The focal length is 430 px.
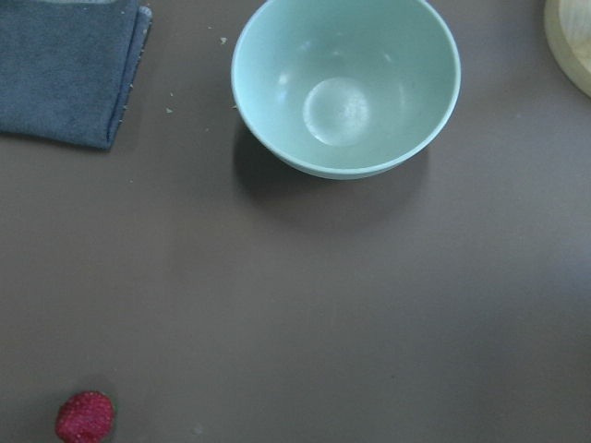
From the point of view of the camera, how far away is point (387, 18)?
10.89 inches

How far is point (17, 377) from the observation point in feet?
0.91

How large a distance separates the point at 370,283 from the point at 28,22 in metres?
0.33

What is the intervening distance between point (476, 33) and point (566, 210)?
0.473ft

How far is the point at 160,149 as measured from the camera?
0.31m

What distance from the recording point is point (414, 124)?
271 millimetres

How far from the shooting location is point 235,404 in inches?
10.39

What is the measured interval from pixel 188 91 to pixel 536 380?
0.30m

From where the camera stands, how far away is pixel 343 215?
289mm

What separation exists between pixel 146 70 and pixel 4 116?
0.10 meters

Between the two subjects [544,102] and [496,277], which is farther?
[544,102]

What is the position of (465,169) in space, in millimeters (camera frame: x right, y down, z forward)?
(115, -35, 291)

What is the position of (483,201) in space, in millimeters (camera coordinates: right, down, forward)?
(125, -12, 285)

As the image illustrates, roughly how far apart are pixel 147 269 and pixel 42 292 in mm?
73

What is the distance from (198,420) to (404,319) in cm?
14.3

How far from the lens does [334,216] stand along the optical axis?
28.9cm

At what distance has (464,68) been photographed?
0.31 m

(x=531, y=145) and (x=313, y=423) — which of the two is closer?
(x=313, y=423)

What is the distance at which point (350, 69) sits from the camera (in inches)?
11.89

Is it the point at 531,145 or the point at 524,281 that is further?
the point at 531,145

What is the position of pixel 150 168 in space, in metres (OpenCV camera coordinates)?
(-0.105, -0.037, 0.305)
